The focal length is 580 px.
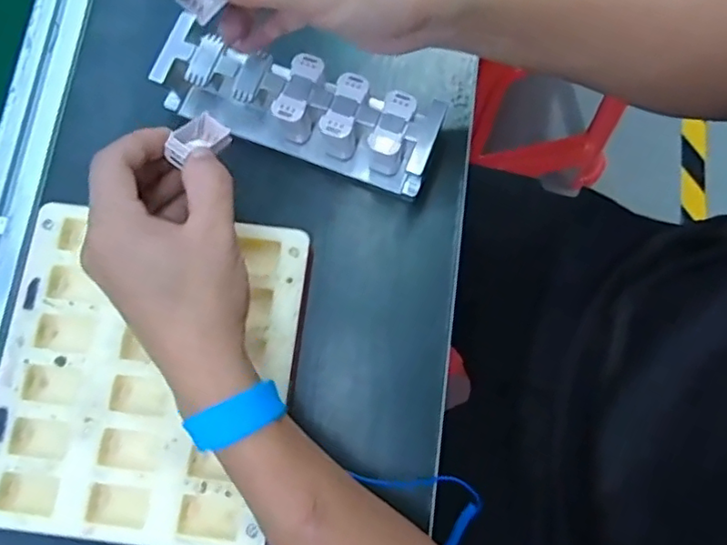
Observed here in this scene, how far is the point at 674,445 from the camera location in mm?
336

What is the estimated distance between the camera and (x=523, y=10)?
321mm

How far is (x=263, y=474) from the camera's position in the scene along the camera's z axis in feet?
0.93

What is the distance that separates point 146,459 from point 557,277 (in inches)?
13.05

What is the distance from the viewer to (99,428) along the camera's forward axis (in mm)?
354

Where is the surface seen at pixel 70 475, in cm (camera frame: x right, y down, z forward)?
(-17.4, 12.1, 34.9)

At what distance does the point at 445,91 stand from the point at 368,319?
0.571 feet

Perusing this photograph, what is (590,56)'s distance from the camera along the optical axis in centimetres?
34.0

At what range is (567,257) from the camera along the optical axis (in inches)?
18.58

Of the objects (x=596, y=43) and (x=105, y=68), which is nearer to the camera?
(x=596, y=43)

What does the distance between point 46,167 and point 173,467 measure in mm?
236

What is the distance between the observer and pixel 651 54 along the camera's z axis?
33.2cm

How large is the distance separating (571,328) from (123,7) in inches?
16.92

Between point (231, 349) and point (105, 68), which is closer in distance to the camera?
point (231, 349)

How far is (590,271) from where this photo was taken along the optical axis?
1.499ft

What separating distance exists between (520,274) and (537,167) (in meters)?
0.58

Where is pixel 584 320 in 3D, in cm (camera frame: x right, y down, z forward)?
(17.1, 3.8, 44.6)

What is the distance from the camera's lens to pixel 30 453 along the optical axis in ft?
1.16

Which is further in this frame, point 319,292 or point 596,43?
point 319,292

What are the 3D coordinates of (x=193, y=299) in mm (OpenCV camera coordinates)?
(-82, 13, 280)

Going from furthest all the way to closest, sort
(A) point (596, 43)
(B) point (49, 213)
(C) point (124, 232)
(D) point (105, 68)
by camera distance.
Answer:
(D) point (105, 68), (B) point (49, 213), (A) point (596, 43), (C) point (124, 232)

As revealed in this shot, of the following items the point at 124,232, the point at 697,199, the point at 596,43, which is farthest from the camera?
the point at 697,199

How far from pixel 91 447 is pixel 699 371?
0.37 meters
